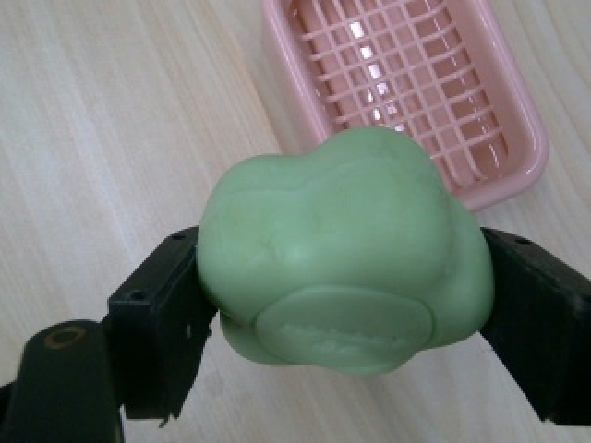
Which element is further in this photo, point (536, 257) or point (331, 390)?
point (331, 390)

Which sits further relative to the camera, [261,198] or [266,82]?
[266,82]

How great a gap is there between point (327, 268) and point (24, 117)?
7.30 inches

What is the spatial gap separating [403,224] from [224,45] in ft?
0.518

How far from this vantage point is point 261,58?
0.188 meters

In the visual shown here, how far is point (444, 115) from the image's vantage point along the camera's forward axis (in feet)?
0.558

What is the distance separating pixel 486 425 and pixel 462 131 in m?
0.131

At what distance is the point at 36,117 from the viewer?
0.187 metres

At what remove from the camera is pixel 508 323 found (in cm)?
8.1

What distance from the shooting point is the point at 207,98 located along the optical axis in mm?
187

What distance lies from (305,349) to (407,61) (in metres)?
0.141

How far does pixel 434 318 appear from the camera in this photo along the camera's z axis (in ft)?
0.244

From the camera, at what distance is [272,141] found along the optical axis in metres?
0.185

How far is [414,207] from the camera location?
6.6 centimetres

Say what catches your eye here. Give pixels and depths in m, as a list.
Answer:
- pale green soap bar (342, 250): 0.066 m

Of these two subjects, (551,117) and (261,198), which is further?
(551,117)

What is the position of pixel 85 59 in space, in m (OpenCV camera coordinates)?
(-0.098, -0.076, 0.189)

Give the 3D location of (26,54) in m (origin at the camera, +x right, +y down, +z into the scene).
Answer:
(-0.125, -0.078, 0.189)
